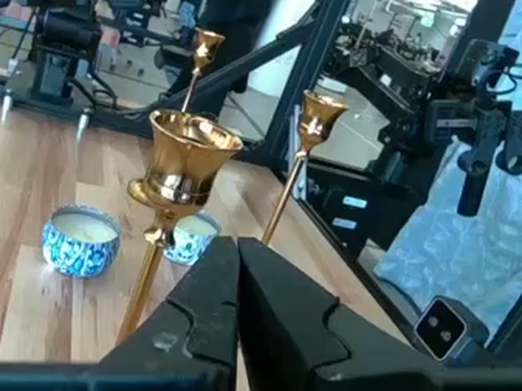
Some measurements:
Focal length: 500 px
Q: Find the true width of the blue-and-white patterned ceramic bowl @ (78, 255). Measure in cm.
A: 6 centimetres
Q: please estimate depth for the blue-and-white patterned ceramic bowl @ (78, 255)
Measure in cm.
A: 39 centimetres
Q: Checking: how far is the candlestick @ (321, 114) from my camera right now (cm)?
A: 33 centimetres
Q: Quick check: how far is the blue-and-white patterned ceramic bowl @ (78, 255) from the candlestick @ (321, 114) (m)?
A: 0.21 metres
